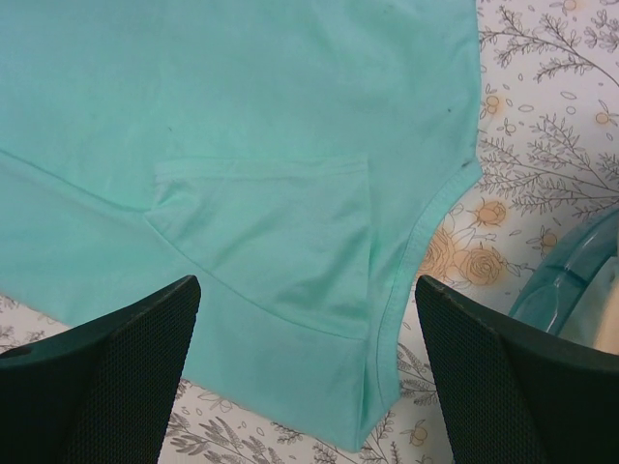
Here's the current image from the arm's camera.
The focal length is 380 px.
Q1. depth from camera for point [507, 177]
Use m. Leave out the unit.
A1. 0.275

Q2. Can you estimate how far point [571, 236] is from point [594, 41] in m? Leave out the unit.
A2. 0.179

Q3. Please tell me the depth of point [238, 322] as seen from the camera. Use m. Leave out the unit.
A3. 0.281

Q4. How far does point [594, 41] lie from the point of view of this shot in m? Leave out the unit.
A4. 0.278

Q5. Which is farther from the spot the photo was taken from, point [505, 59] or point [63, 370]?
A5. point [505, 59]

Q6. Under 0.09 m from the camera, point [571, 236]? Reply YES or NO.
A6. NO

